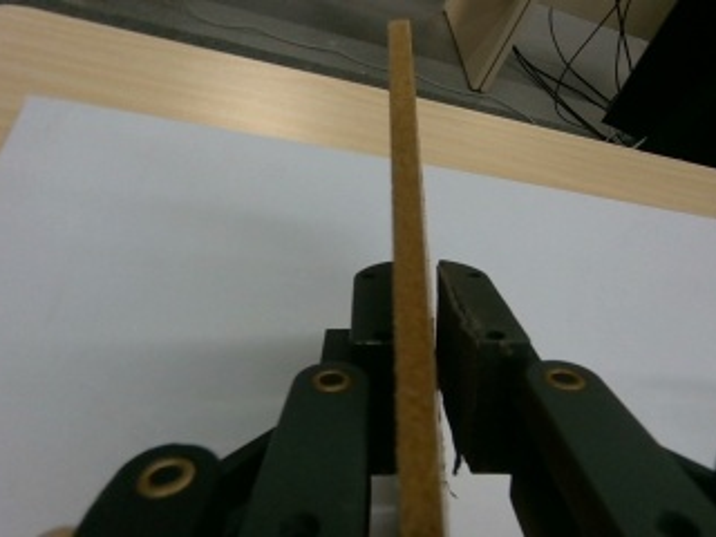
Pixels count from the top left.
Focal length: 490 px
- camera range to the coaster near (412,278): 7.6 cm
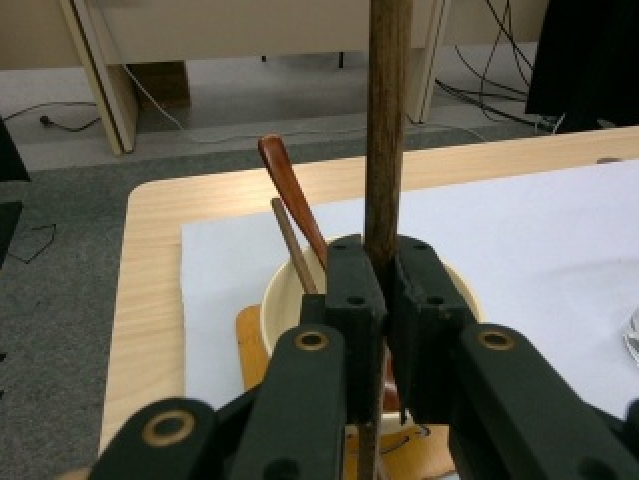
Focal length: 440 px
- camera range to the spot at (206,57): 149.5 cm
